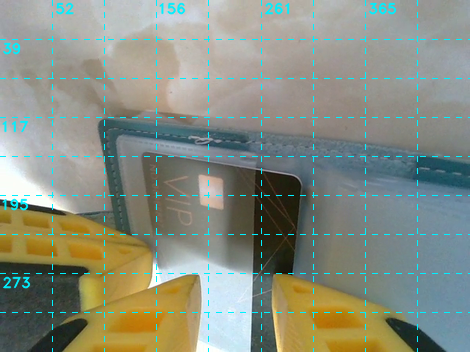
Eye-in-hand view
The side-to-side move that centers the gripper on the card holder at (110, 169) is 47 mm to the left.
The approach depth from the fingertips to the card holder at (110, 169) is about 30 mm.
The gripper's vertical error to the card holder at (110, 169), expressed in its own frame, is 29 mm up.
